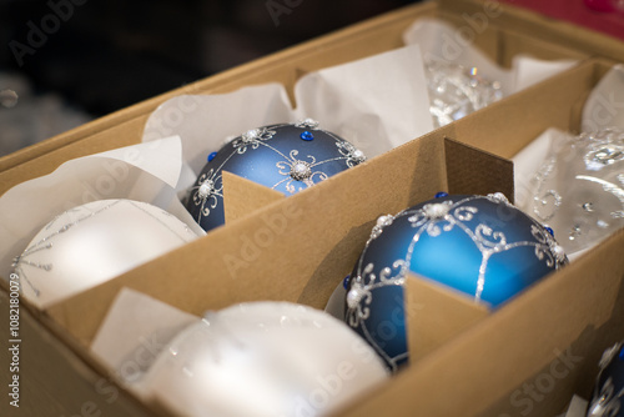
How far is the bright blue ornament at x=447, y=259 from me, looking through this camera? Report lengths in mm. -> About 406 millimetres
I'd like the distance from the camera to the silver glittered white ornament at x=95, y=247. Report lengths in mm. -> About 415 millimetres
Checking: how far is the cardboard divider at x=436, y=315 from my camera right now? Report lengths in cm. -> About 38.9 centimetres
